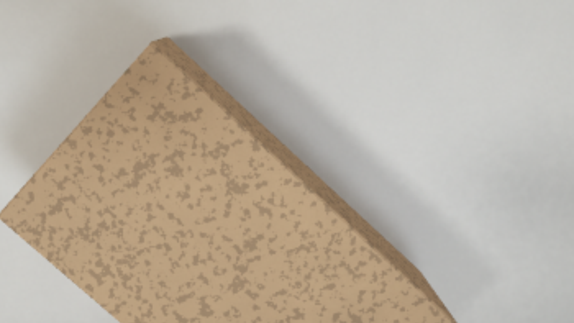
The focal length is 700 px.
Input: Is it the case that the spot at (284, 20) lies farther from the camera than the box @ (227, 250)? Return a boolean.
Output: true
Input: Measure how far the box @ (227, 250) and the spot at (284, 20) are from each other. Reply in plain English.
Output: Taking depth into account, the box @ (227, 250) and the spot at (284, 20) are 105 millimeters apart.
Input: Which has the larger depth value, the spot at (161, 143) or the spot at (335, 161)? Reply in plain English.
Output: Of the spot at (161, 143) and the spot at (335, 161), the one farther from the camera is the spot at (335, 161).
Input: i need the depth for the spot at (323, 282)
Reply in plain English.
Output: The photo places the spot at (323, 282) at a depth of 264 millimeters.
Input: The spot at (407, 307) vs the spot at (469, 53): is the first one nearer the camera? Return a boolean.
Output: true
Input: What's the distance from my viewpoint to the spot at (305, 123)? Reply in plain English.
Output: From the lens, the spot at (305, 123) is about 312 millimeters away.
Input: Judging from the image, how far is the spot at (407, 307) from the spot at (305, 123)? Reply in plain English.
Output: The spot at (407, 307) and the spot at (305, 123) are 91 millimeters apart.
